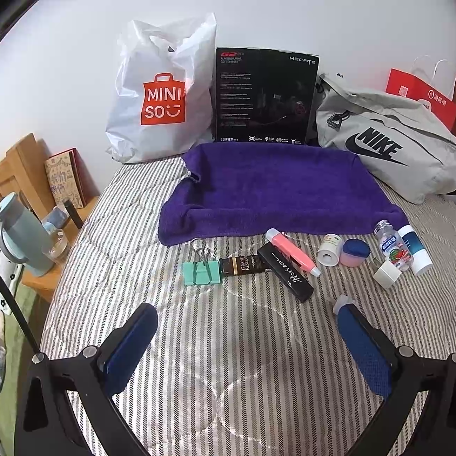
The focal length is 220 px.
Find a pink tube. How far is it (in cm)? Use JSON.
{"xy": [291, 253], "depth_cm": 26.1}
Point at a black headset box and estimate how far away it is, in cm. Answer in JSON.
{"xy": [265, 98], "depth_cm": 37.8}
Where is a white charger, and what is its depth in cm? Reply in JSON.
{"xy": [388, 274], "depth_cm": 22.6}
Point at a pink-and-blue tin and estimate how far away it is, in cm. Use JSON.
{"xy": [355, 248], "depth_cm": 24.0}
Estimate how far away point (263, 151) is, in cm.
40.3
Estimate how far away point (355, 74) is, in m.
0.368
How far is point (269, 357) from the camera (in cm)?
18.9
